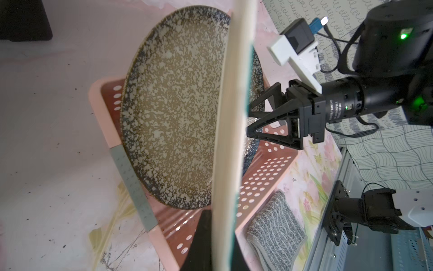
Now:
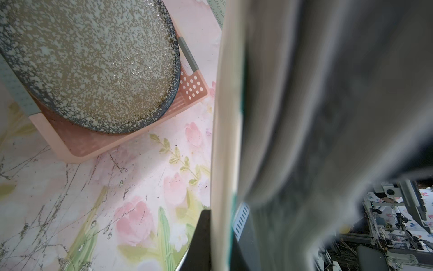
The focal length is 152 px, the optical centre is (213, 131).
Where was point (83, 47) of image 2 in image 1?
[185, 121]
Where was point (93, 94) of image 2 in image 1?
[187, 167]
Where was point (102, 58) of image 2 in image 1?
[199, 127]
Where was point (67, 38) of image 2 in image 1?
[174, 116]
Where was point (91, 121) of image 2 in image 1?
[184, 198]
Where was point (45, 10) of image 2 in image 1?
[161, 94]
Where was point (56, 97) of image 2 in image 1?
[160, 180]
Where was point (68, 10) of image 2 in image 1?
[178, 88]
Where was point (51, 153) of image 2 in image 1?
[148, 236]
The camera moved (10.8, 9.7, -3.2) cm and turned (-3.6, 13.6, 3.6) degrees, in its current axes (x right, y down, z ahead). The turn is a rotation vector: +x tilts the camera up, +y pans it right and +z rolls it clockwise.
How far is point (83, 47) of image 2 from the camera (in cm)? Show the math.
In image 1: (185, 121)
Lens distortion: small, but non-square pixels can throw off triangulation
Estimated depth: about 23.0 cm
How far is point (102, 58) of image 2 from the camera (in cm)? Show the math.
In image 1: (199, 127)
Lens distortion: small, but non-square pixels can throw off triangulation
Estimated depth: about 25.2 cm
